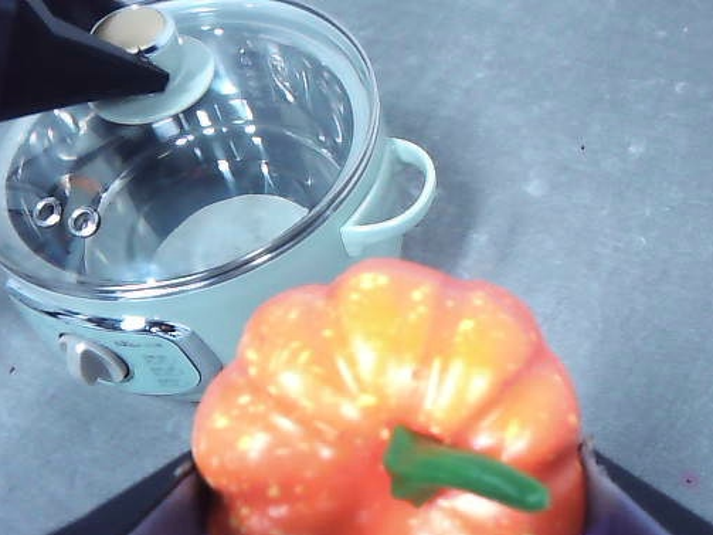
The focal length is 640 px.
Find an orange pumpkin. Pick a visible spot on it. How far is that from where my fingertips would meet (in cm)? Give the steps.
Where the fingertips would meet: at (393, 462), depth ≈ 13.4 cm
Orange pumpkin: at (356, 356), depth ≈ 10.3 cm
Forward = object depth - fingertip depth = 10.3 - 13.4 = -3.1 cm
Right of the fingertips ≈ -0.6 cm
Down from the fingertips ≈ -2.3 cm
Distance = √(forward² + right² + down²) = √((-3.1)² + (-0.6)² + (-2.3)²) = 3.9 cm
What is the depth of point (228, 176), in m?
0.475
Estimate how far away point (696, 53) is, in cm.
57.0
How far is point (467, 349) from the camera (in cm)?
10.5
